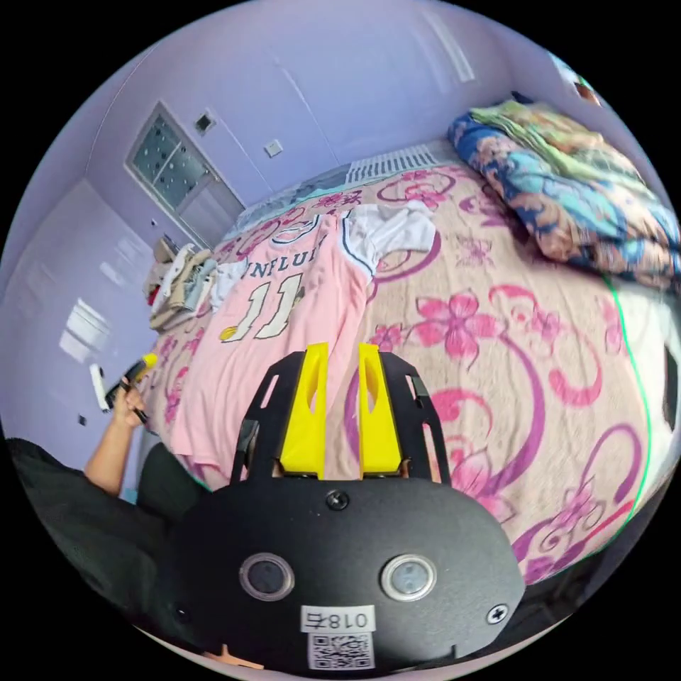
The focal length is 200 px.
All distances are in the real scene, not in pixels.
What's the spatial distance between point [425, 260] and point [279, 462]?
approx 37.0 centimetres
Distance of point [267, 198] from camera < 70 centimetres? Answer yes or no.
no
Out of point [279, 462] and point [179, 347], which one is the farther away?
point [179, 347]
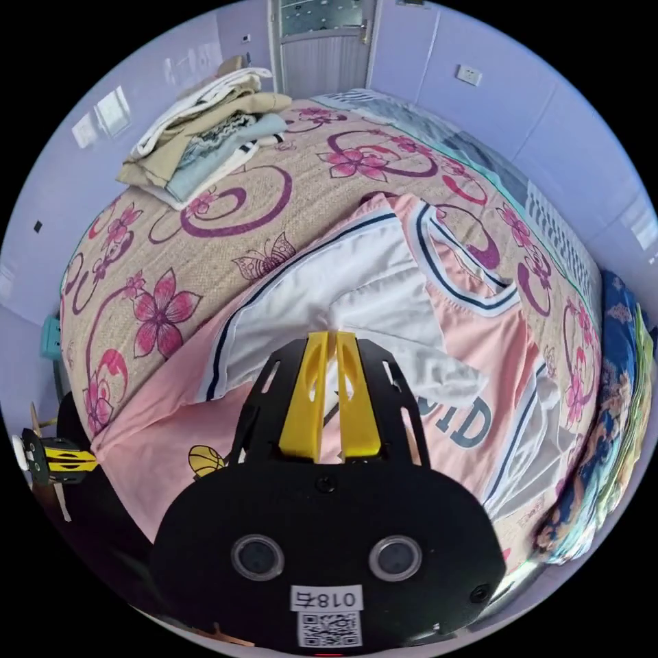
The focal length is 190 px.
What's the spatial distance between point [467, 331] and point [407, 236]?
approx 14.7 centimetres
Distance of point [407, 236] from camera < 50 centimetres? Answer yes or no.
yes
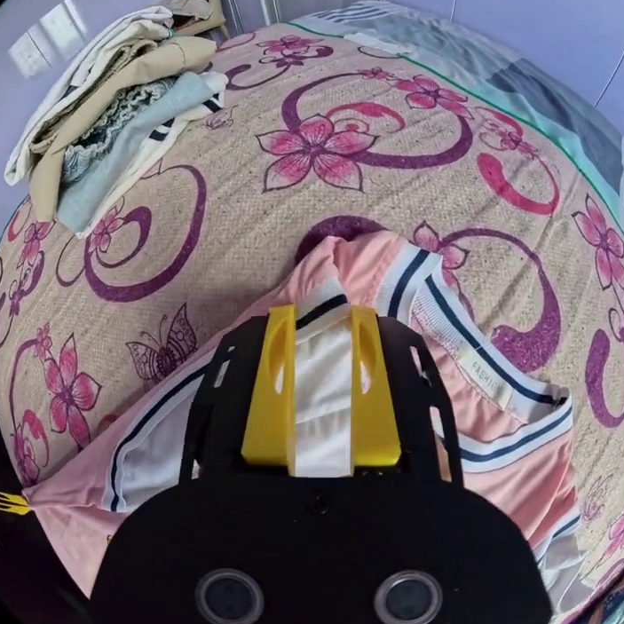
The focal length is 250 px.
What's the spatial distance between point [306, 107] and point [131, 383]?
approx 38.0 centimetres
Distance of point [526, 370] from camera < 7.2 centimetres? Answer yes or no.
no
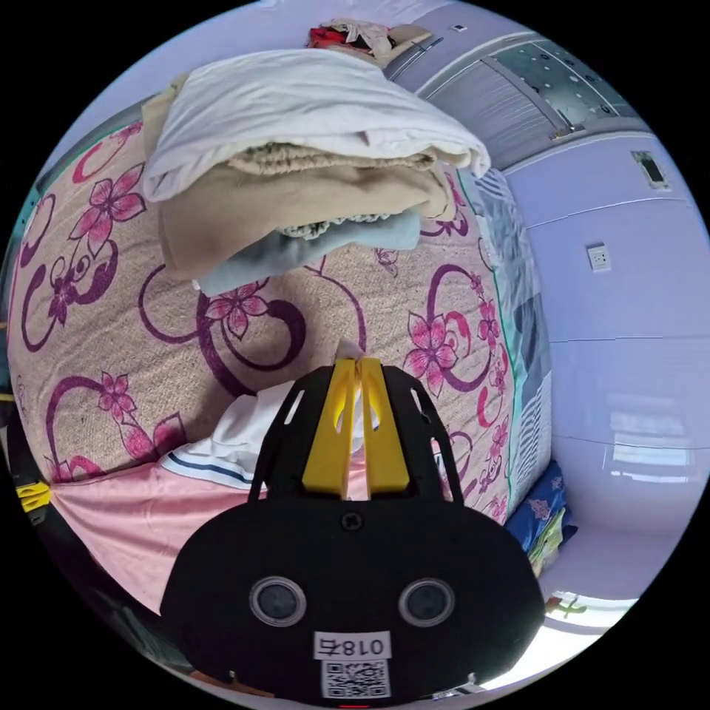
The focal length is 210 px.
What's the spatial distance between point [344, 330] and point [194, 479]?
approx 25.9 centimetres
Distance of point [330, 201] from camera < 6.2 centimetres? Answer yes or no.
no
